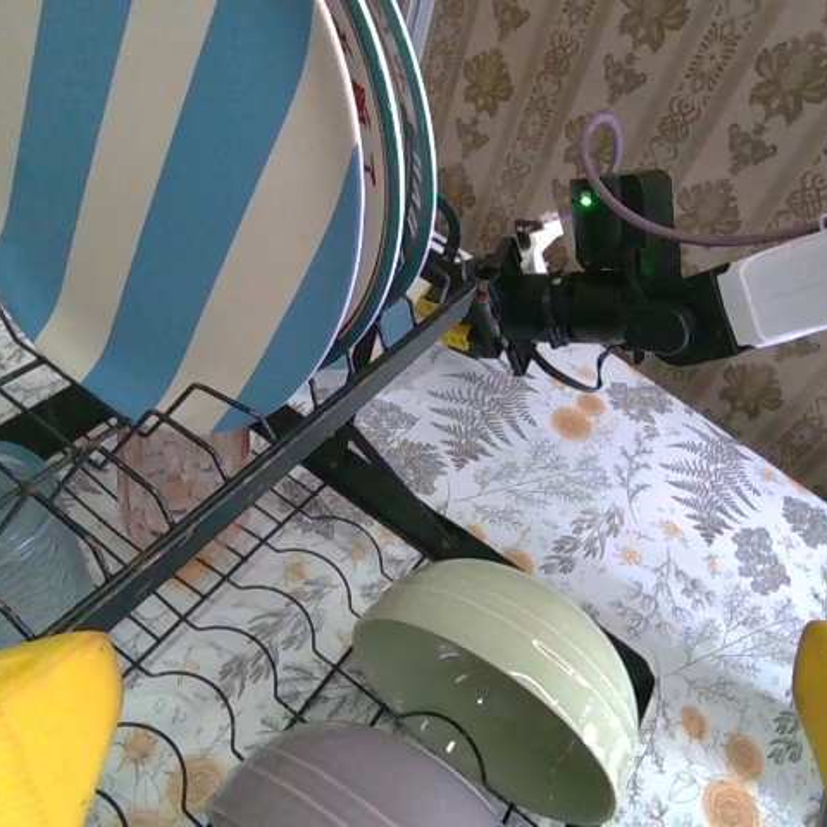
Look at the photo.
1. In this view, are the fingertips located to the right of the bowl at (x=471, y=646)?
No.
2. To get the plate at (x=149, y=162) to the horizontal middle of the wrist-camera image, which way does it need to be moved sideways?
Right.
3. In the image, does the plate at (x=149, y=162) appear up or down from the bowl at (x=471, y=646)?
Up.
